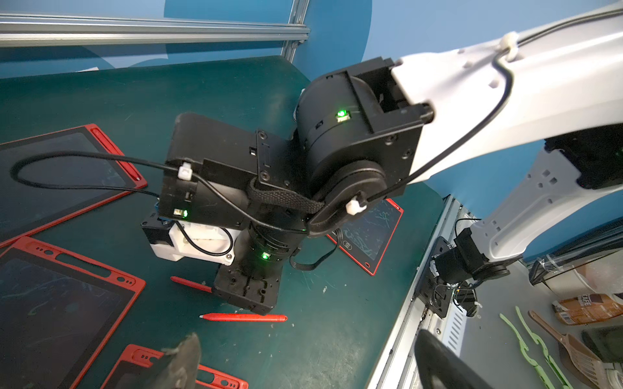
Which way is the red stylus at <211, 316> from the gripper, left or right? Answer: left
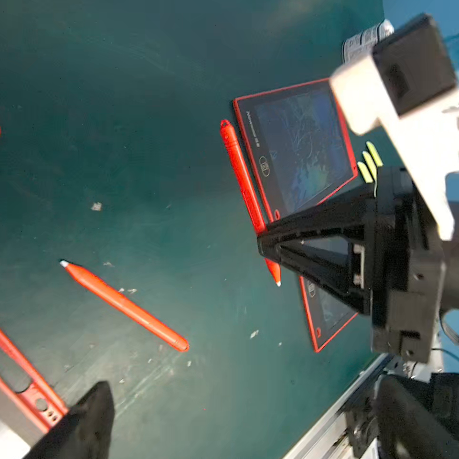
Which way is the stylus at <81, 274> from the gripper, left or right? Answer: left
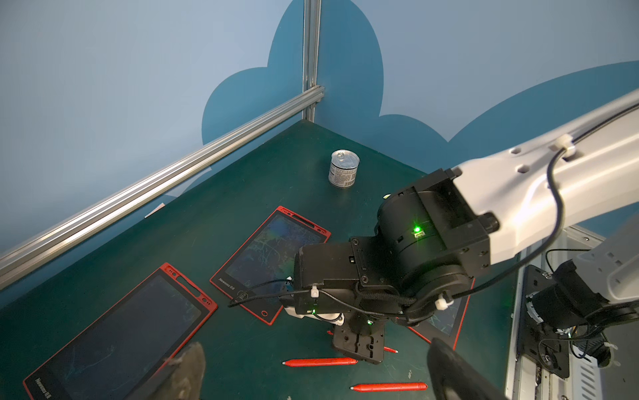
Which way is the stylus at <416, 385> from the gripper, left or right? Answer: right
